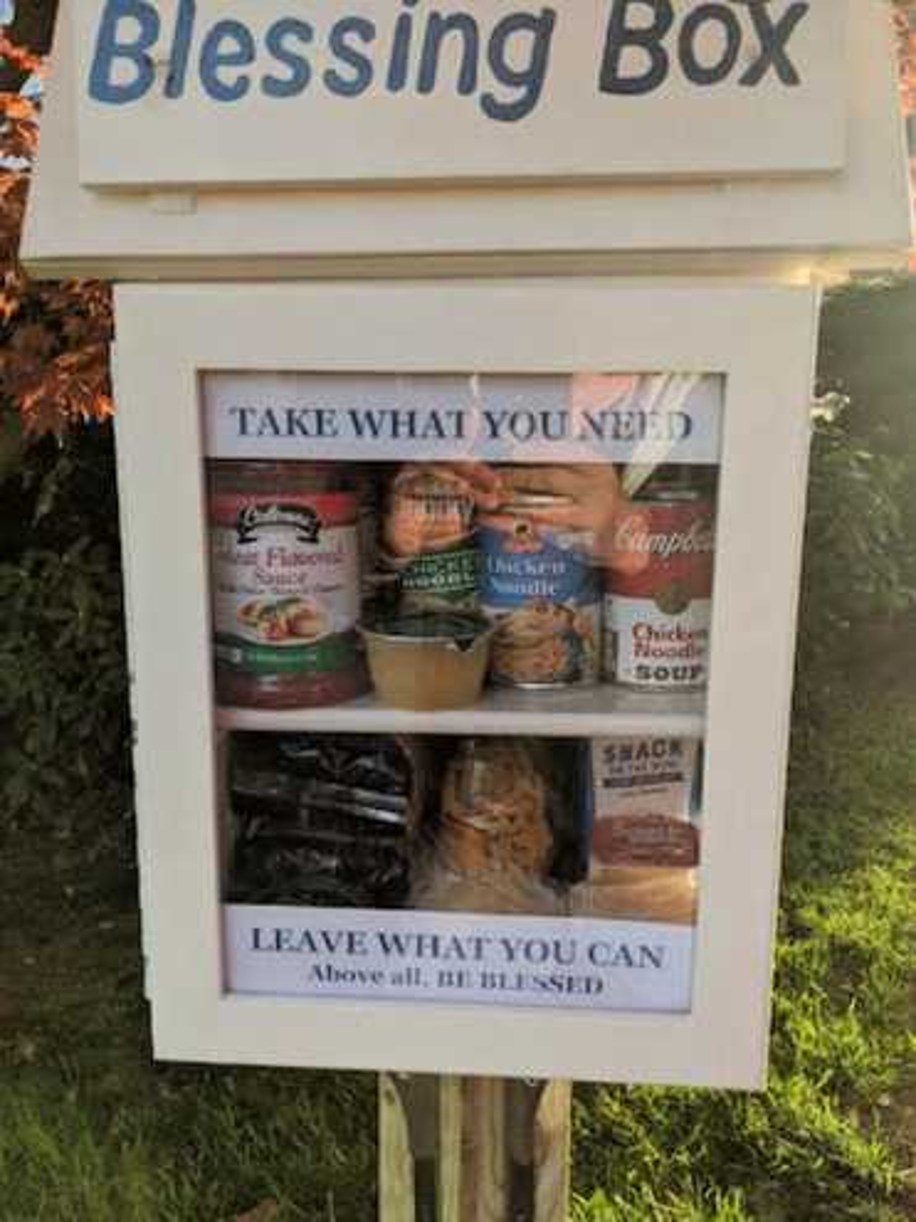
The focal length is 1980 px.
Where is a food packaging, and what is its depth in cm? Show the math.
Position in the image: (428, 660)
Endpoints: (369, 662), (487, 657)
Span in pixels = sqrt((487 - 369)^2 + (662 - 657)^2) = 118 px
Physical span ≈ 6.2 cm
Distance from the camera = focal length * physical span / span in pixels = 1980 * 6.2 / 118 = 104.0 cm
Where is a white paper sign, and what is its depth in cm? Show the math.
Position in the image: (460, 418)
Endpoints: (208, 413), (717, 418)
Span in pixels = sqrt((717 - 208)^2 + (418 - 413)^2) = 509 px
Physical span ≈ 25.7 cm
Distance from the camera = focal length * physical span / span in pixels = 1980 * 25.7 / 509 = 100.0 cm
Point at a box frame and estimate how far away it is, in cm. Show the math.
Position in the image: (739, 650)
Endpoints: (458, 287), (472, 1072)
Span in pixels = sqrt((472 - 458)^2 + (1072 - 287)^2) = 785 px
Physical span ≈ 39.0 cm
Distance from the camera = focal length * physical span / span in pixels = 1980 * 39.0 / 785 = 98.4 cm
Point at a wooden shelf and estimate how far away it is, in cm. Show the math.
Position in the image: (499, 717)
Endpoints: (218, 722), (702, 712)
Span in pixels = sqrt((702 - 218)^2 + (722 - 712)^2) = 484 px
Physical span ≈ 25.1 cm
Distance from the camera = focal length * physical span / span in pixels = 1980 * 25.1 / 484 = 102.7 cm
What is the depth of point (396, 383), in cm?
99.1
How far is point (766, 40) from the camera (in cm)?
92.2
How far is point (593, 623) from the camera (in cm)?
105.7
